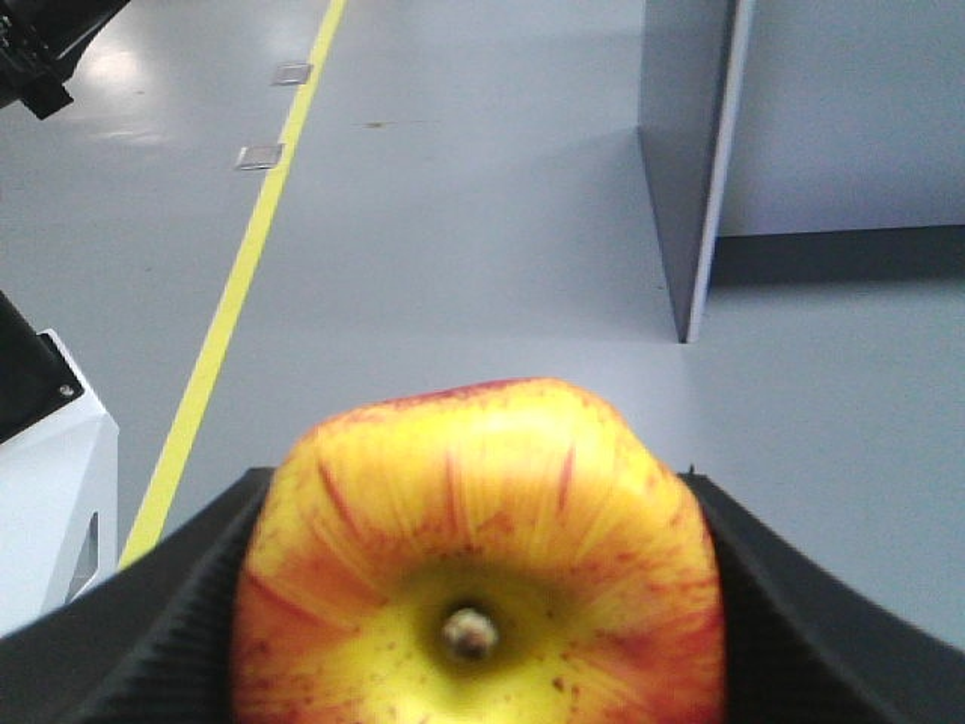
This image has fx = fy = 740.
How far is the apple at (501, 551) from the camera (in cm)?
9.4
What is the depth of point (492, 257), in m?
1.743
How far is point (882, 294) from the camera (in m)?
1.553
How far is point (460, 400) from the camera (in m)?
0.098
